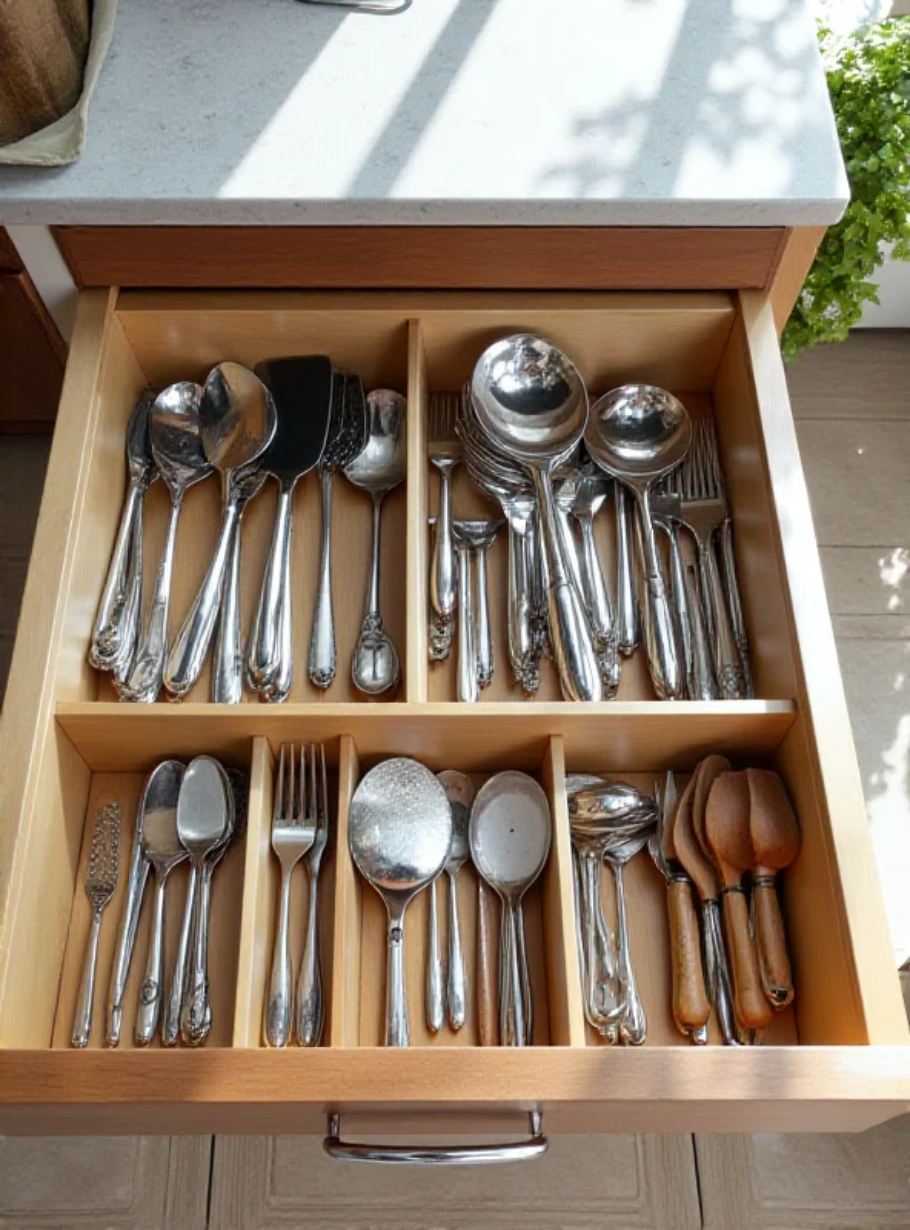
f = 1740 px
Along the camera's viewing axis, the serving fork located at (289, 855) is 114.5 cm out.
The distance between the camera and the wooden-handled utensil located at (709, 910) comes out to 114.3 cm.
From the lens, the small ladle located at (541, 438) is about 126.3 cm away.
The dinner fork located at (311, 947) appears at a camera distance of 112.1 cm.
Point (295, 1004) sits 110.2 cm from the camera.
From the viewpoint of this photo, point (541, 359) is 126.5 cm away.
Point (369, 918) lies at roughly 115.7 cm from the camera.
